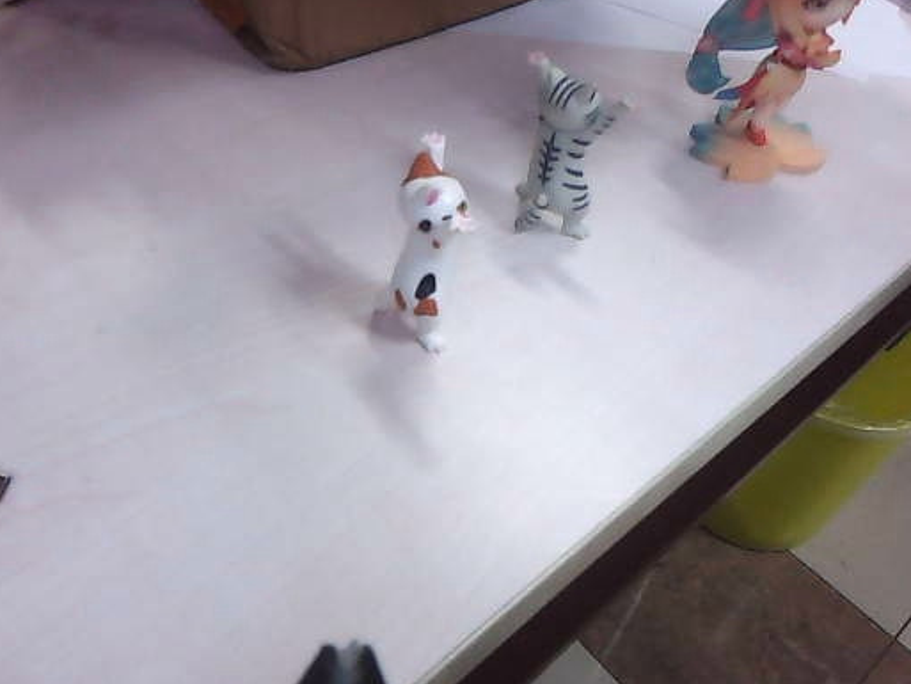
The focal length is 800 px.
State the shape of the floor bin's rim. The bin's rim is round.
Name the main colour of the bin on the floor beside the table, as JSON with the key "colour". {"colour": "yellow-green"}
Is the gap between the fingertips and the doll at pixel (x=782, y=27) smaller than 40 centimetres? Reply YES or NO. YES.
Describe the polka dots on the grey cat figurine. The grey cat figurine has dark stripes, not polka dots.
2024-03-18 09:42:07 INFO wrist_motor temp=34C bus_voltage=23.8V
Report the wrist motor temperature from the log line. 34 °C
